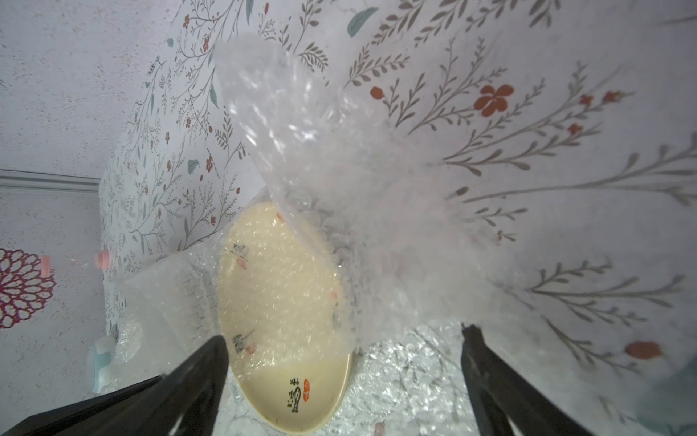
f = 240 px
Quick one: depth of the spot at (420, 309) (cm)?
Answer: 13.2 cm.
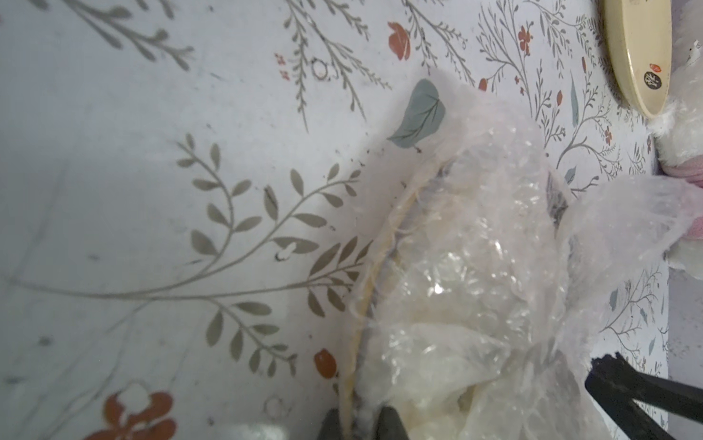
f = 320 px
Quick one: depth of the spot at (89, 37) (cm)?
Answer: 6.7 cm.
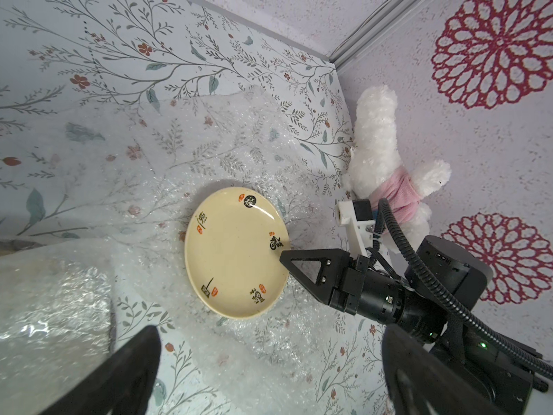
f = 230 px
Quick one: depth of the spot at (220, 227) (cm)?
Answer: 29.2 cm.
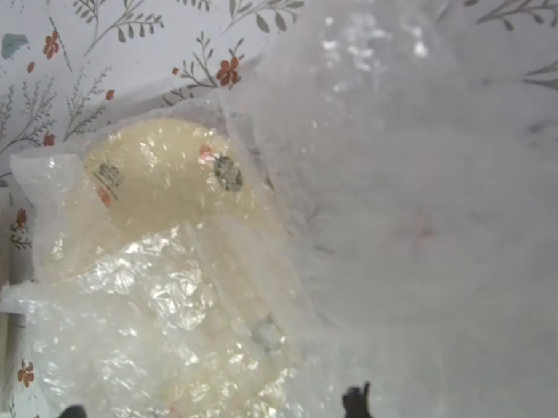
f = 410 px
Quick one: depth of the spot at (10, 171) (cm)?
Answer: 26.5 cm.
